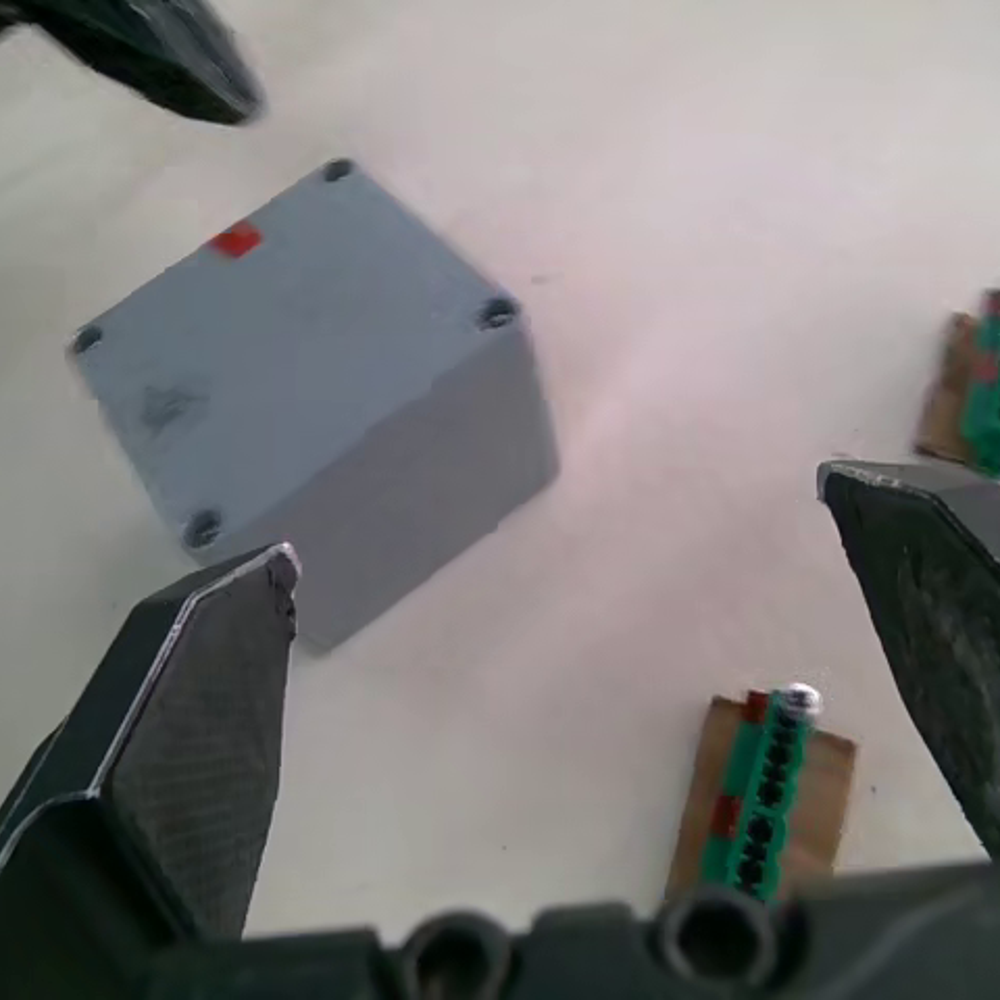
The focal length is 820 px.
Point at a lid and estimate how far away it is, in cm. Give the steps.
Location: (280, 344)
Endpoints: (132, 461), (449, 248)
Span in pixels = √((449 − 132)² + (461 − 248)²) = 382 px
True span ≈ 7.3 cm
Distance from the camera = focal length × true span ÷ span in pixels = 820 × 7.3 ÷ 382 = 15.7 cm
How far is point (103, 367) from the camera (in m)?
0.161
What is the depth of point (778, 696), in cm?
14.2
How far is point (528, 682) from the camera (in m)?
0.170
